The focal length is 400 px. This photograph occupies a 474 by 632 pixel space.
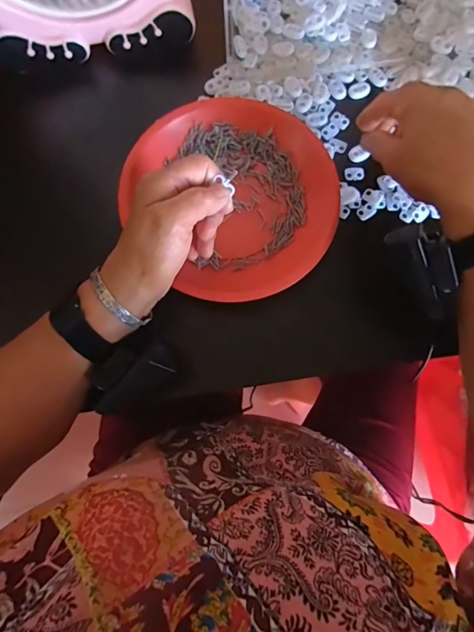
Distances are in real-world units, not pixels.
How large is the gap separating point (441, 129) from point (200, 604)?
331 mm

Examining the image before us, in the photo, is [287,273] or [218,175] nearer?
[218,175]

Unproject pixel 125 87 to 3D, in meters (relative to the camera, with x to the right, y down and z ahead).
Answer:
(-0.127, -0.260, 0.448)

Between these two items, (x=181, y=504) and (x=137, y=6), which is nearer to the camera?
(x=181, y=504)

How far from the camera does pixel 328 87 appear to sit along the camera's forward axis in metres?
0.405

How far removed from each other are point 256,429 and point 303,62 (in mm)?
376

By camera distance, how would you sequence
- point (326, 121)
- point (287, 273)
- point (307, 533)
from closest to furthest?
point (307, 533) → point (287, 273) → point (326, 121)

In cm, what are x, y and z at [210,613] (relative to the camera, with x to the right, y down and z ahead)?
(-1.3, 14.5, 20.3)

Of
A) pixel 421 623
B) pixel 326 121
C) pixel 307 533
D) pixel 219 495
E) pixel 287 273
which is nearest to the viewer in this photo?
pixel 421 623

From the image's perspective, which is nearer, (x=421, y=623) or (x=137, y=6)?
(x=421, y=623)

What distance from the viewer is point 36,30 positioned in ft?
1.221

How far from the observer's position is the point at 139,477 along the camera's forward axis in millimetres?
271

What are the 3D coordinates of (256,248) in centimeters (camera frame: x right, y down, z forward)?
(1.8, -6.4, 37.8)

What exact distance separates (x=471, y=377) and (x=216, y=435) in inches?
8.55

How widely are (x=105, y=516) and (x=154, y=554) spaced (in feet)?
0.121

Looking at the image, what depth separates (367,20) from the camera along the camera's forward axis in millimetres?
412

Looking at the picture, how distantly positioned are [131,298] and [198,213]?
0.076 metres

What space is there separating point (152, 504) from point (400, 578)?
14.7 cm

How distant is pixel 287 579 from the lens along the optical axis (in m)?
0.219

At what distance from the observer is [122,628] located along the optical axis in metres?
0.191

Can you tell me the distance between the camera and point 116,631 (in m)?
0.191

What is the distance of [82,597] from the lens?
0.197m

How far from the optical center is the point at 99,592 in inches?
7.98
